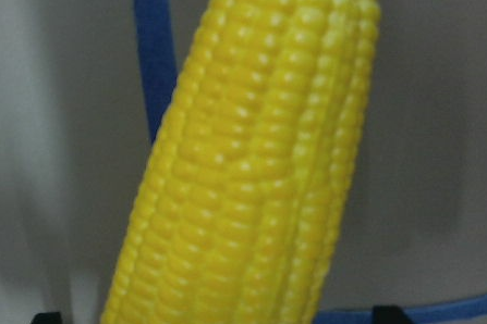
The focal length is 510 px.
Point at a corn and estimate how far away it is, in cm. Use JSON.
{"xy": [234, 220], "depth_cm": 10.8}
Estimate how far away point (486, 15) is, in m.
0.140
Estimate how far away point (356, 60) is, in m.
0.104
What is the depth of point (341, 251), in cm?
15.5
